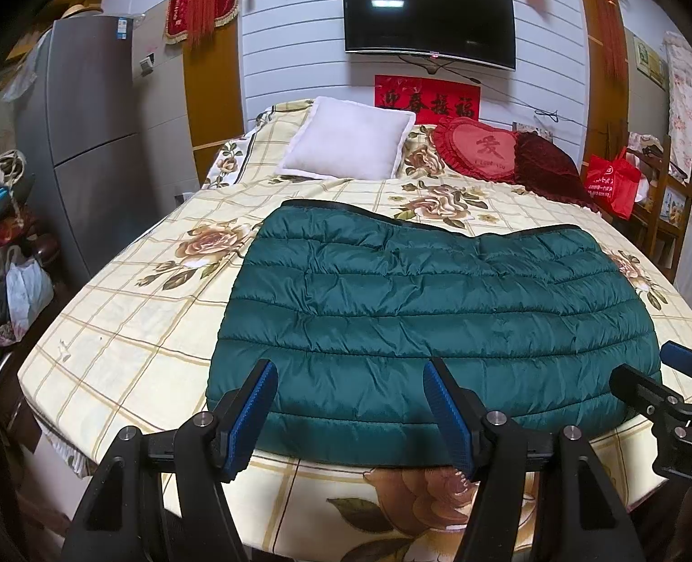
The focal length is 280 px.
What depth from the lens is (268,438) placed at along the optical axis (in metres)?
0.17

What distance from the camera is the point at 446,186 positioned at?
0.77 meters

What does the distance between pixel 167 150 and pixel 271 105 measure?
0.71 metres

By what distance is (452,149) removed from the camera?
103.7 cm

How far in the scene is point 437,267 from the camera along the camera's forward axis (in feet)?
0.78

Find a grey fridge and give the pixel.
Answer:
(89, 137)

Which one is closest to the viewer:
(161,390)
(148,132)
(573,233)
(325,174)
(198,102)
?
(161,390)

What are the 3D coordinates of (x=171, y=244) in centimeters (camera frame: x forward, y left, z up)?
(53.5, 39.2, 8.5)

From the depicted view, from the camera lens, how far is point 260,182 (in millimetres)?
844

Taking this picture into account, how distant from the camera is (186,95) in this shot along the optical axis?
1045 millimetres

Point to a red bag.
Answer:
(612, 182)

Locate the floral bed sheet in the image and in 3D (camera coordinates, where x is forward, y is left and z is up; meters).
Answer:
(125,341), at (0.294, 0.311, -0.080)

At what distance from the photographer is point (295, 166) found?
0.86m

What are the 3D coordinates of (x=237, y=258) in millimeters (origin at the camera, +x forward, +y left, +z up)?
(459, 189, 41)

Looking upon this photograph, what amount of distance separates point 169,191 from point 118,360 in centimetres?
155.3

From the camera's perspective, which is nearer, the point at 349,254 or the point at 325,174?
the point at 349,254

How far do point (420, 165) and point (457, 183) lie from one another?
17.2 centimetres

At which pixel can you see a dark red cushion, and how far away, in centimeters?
(551, 168), 95.4 centimeters

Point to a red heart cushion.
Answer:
(476, 150)

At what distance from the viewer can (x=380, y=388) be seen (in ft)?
0.54

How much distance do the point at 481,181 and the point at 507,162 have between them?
18.3 centimetres

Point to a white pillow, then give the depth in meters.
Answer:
(347, 139), 0.846 meters

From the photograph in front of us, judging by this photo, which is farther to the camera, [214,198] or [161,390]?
[214,198]
